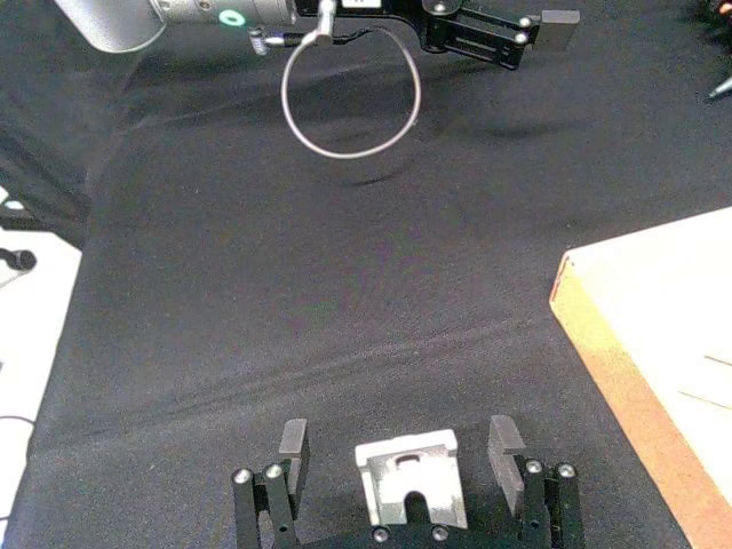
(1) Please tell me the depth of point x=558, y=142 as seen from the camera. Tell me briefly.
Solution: Roughly 30.7 centimeters.
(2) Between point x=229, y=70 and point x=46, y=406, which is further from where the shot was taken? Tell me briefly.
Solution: Looks like point x=229, y=70.
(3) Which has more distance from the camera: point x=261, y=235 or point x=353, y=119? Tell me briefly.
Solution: Point x=353, y=119, by depth.
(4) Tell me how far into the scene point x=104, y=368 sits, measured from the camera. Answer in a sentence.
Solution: It's 24.0 centimeters away.
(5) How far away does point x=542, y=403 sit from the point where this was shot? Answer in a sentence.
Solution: Point x=542, y=403 sits about 20.2 centimeters away.
